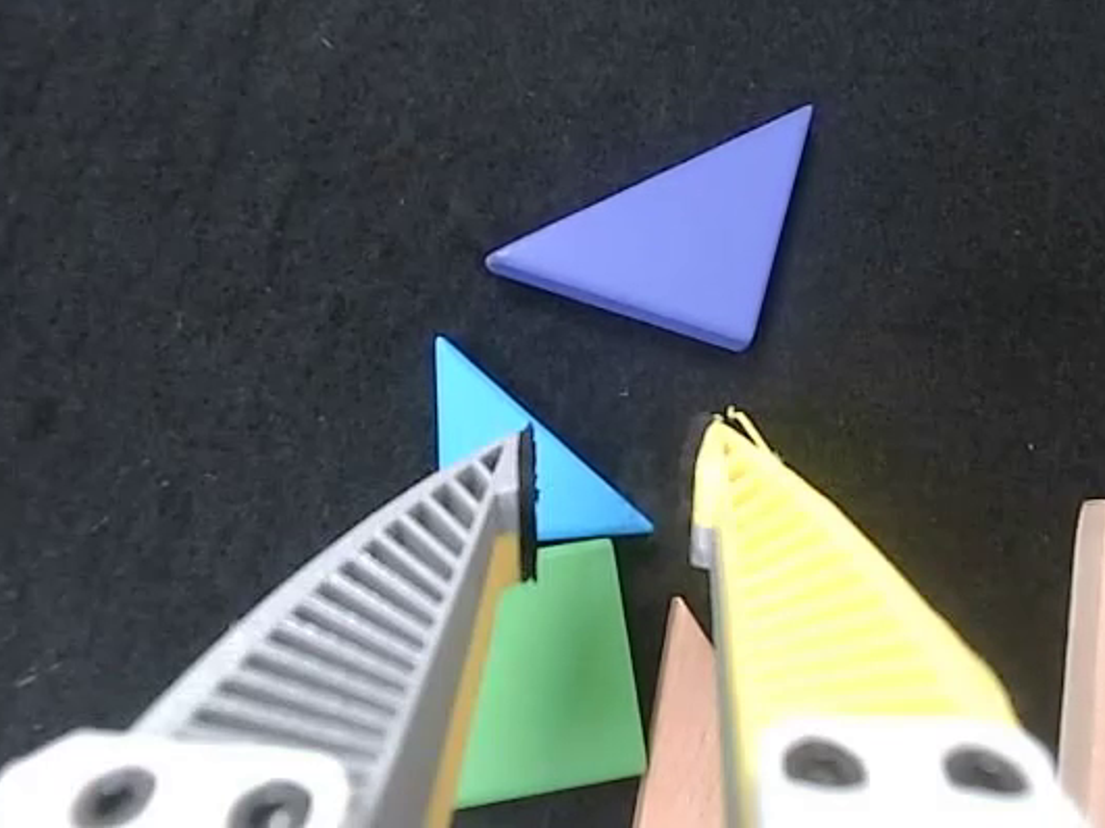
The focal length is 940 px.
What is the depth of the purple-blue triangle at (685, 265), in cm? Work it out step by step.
True size ≈ 3.3 cm
Opposite edges: (645, 179), (724, 347)
Apparent size = √((724 − 645)² + (347 − 179)²) = 186 px
Depth = focal length × true size / apparent size = 940 × 3.3 / 186 = 16.7 cm
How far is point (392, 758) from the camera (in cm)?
7.6
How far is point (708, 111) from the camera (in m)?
0.180
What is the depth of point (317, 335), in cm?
16.3
